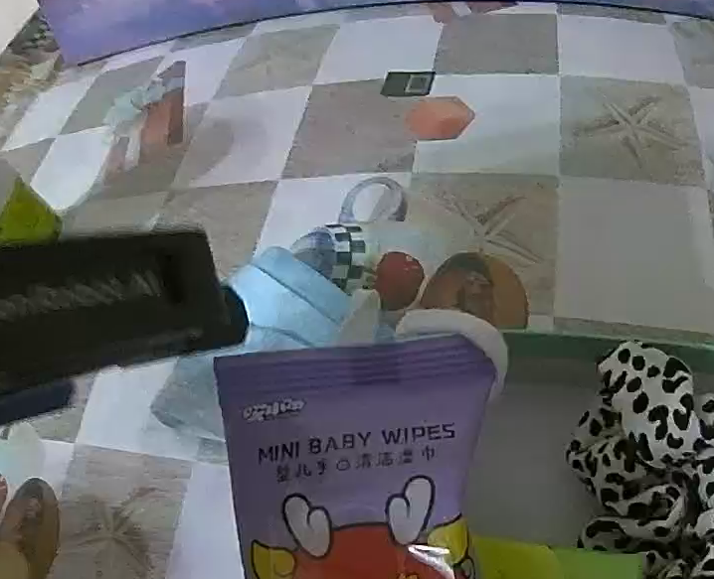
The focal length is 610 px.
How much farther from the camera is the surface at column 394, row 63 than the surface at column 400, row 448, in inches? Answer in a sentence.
The surface at column 394, row 63 is farther from the camera than the surface at column 400, row 448 by 7.9 inches.
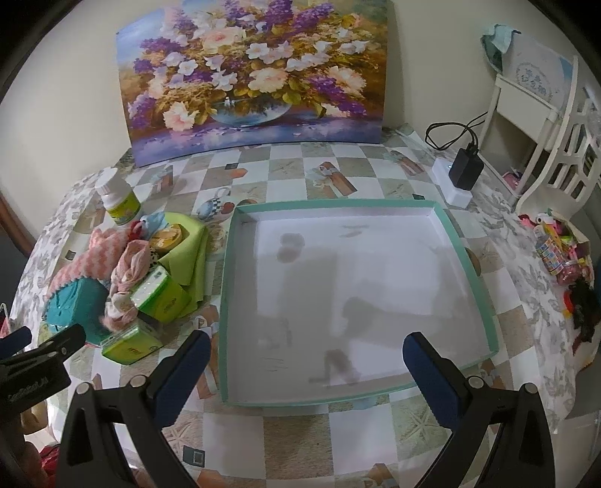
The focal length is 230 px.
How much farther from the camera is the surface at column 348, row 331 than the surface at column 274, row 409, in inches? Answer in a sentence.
The surface at column 348, row 331 is farther from the camera than the surface at column 274, row 409 by 1.7 inches.
